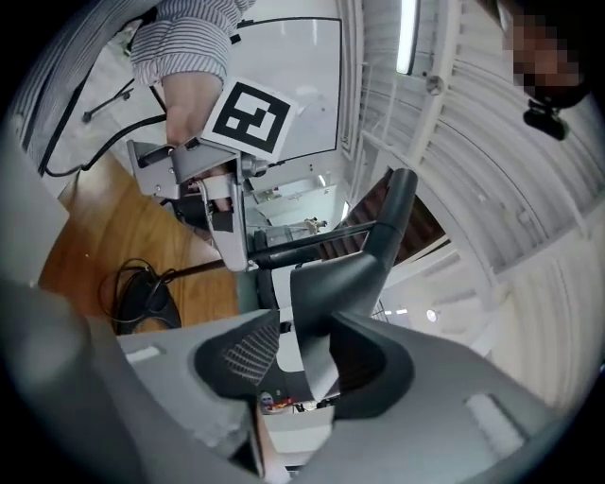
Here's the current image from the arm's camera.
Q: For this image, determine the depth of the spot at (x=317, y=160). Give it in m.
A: 3.0
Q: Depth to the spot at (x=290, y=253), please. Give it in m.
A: 2.3
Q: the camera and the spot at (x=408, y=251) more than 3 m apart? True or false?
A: false
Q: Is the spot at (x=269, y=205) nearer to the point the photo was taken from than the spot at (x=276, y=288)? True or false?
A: false
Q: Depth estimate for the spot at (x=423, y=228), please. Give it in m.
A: 1.6
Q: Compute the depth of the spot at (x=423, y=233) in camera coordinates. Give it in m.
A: 1.6
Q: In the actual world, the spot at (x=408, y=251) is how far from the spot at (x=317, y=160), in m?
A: 2.7
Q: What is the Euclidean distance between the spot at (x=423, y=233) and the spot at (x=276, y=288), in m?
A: 2.2
